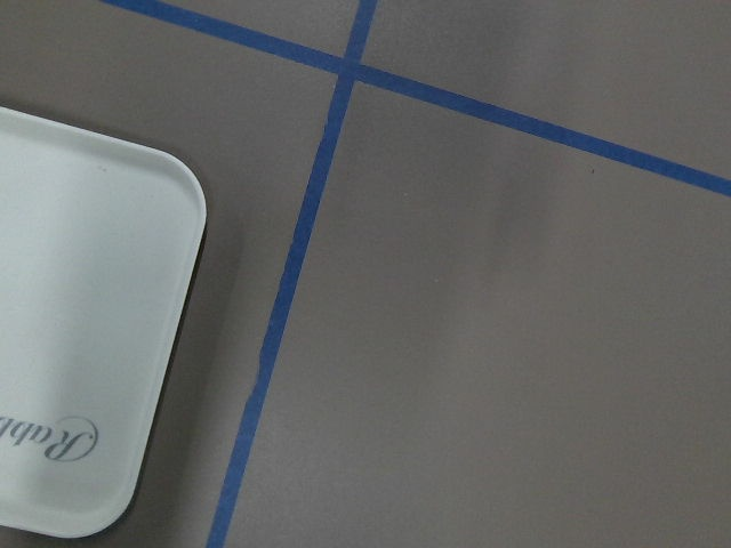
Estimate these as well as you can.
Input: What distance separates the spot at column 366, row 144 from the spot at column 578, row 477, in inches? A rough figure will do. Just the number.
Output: 10
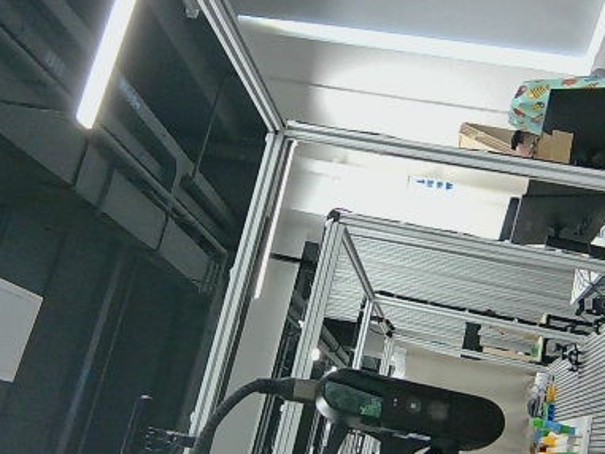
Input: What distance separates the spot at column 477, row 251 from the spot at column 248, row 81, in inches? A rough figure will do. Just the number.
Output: 41
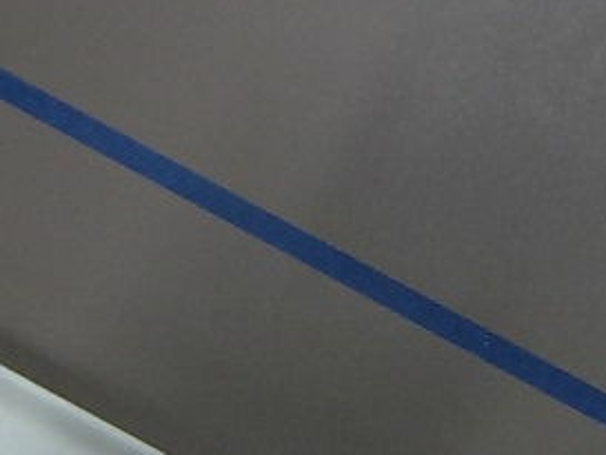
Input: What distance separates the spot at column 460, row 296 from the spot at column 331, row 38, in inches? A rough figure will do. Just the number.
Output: 4
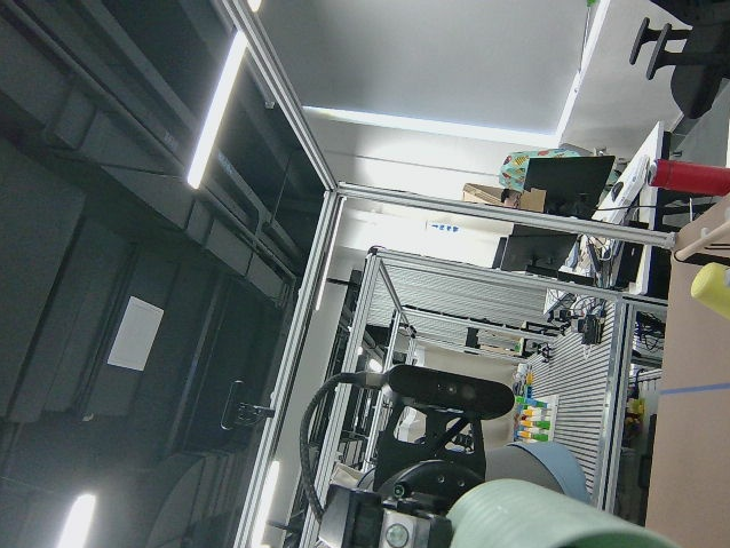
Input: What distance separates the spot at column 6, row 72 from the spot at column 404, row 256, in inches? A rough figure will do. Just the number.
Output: 74
